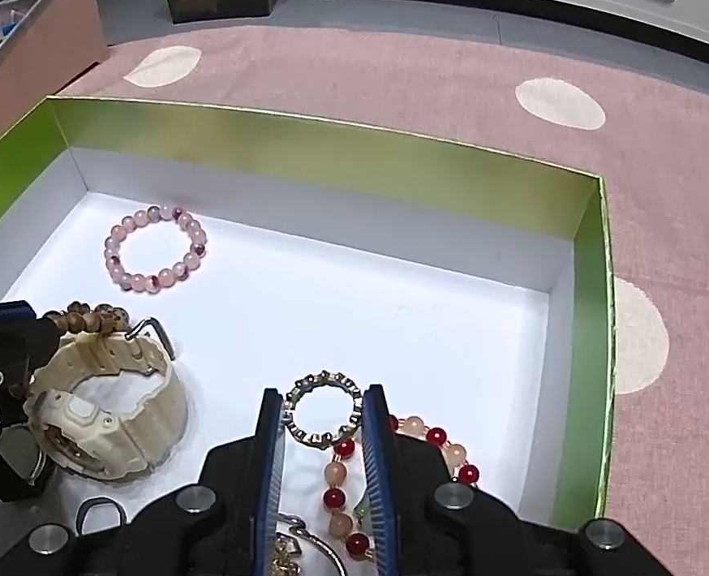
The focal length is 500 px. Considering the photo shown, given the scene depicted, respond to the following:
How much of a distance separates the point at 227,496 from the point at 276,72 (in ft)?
1.14

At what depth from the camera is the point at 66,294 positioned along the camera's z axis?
0.745ft

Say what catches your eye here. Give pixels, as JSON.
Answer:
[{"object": "cream watch", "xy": [107, 406]}]

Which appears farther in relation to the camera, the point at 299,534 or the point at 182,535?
the point at 299,534

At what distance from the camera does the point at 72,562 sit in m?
0.06

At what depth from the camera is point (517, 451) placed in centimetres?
18.0

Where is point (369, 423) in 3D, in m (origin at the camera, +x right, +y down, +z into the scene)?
(0.003, 0.030, 0.108)

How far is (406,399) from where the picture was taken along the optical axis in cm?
19.6

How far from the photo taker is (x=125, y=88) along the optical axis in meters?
0.35

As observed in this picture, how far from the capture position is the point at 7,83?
0.31 meters

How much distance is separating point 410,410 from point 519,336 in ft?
0.20

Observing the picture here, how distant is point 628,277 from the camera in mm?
235

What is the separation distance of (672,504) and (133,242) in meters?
0.29

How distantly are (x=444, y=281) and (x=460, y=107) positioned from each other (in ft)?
0.53

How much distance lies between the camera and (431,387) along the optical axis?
7.83 inches

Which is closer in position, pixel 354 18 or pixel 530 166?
pixel 530 166

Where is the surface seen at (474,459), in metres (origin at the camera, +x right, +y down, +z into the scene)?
(0.046, 0.066, 0.180)

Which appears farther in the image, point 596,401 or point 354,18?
point 354,18
